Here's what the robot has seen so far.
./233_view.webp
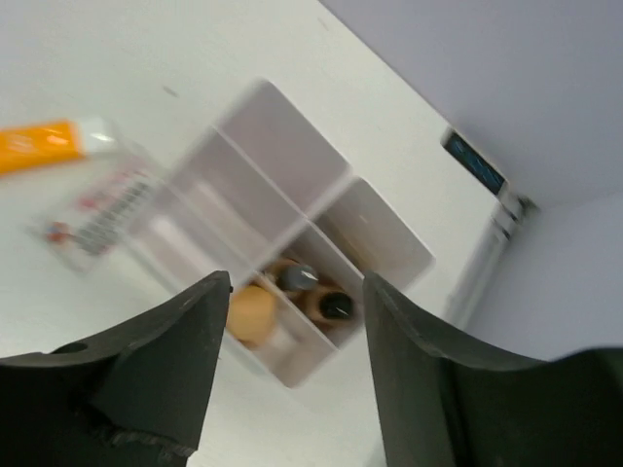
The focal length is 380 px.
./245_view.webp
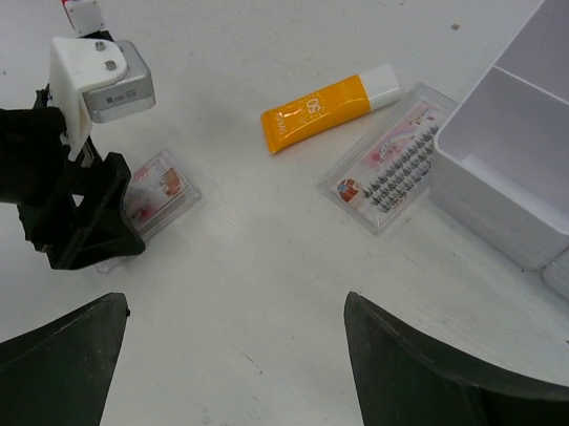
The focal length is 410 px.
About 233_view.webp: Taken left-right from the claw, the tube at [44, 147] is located 0.22m to the left.
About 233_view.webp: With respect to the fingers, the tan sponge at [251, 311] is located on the left.
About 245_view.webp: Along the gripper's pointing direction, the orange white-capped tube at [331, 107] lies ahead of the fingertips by 0.23m.
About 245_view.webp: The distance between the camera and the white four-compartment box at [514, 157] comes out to 0.27m.
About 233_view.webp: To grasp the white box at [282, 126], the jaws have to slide left.
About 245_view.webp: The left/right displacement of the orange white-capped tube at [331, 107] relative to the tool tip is 0.07m to the right.
